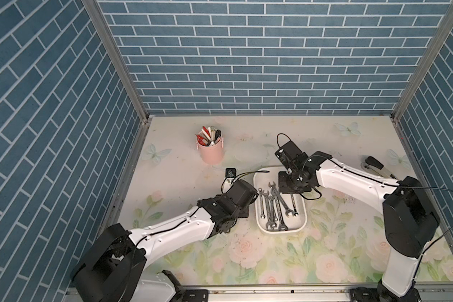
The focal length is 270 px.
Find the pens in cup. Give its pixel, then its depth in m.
(209, 136), 1.032 m
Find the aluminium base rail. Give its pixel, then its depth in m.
(283, 301), 0.766 m
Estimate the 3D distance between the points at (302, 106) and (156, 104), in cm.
67.4
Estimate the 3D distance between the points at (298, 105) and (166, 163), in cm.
63.0
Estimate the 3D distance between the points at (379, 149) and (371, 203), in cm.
65.1
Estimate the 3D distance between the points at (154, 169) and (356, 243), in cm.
79.0
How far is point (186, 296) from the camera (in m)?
0.76
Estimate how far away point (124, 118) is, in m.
1.10
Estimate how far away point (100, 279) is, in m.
0.43
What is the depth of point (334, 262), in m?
0.83
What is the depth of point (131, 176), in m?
1.03
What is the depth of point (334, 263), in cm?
82.6
